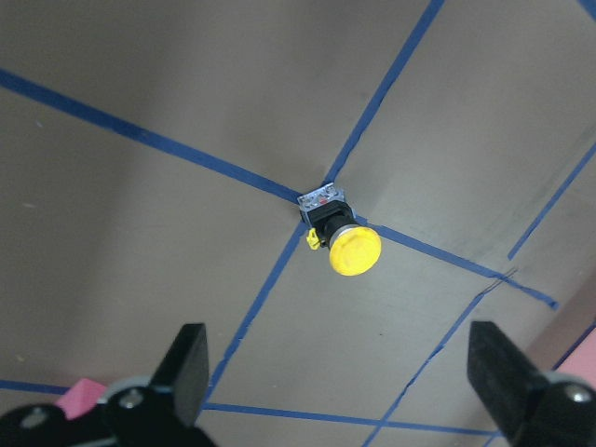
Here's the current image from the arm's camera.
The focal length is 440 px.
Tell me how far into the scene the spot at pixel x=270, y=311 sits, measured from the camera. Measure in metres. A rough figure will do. Estimated at 0.40 metres.
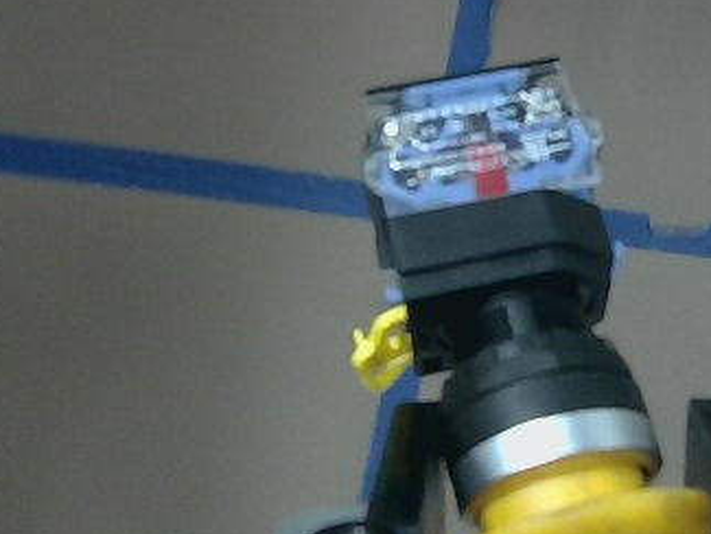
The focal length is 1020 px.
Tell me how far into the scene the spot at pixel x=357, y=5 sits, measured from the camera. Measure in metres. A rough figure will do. Estimated at 0.23 metres.
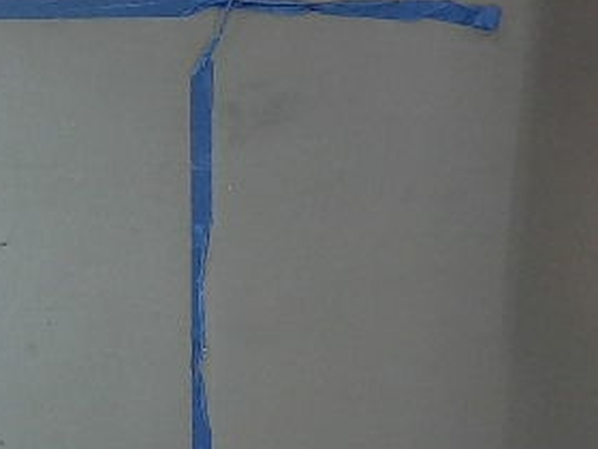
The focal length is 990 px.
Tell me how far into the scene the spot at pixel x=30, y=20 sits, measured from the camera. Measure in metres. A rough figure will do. Estimated at 0.42 metres.
